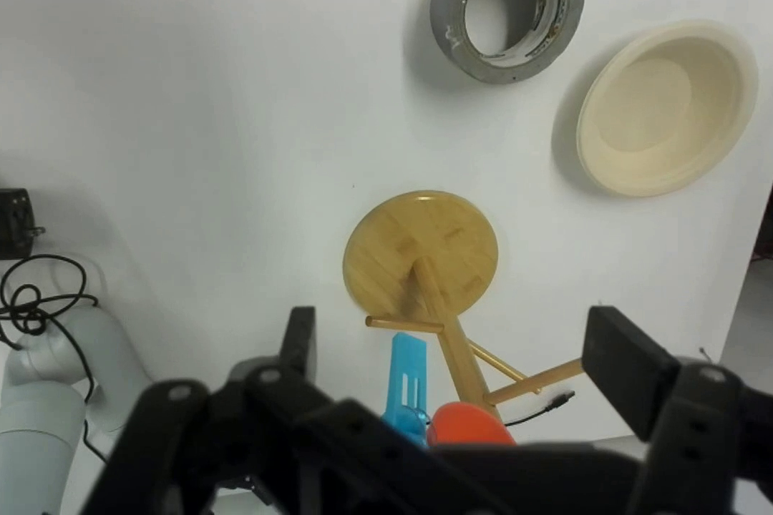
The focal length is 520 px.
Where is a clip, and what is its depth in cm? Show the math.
Location: (407, 379)
Endpoints: (389, 387), (426, 391)
Apparent size = √((426 − 389)² + (391 − 387)²) = 37 px
Real size ≈ 2.2 cm
Distance from the camera = focal length × real size ÷ apparent size = 520 × 2.2 ÷ 37 = 30.9 cm
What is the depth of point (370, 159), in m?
0.511
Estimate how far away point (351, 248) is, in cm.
55.2
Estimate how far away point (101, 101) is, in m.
0.464
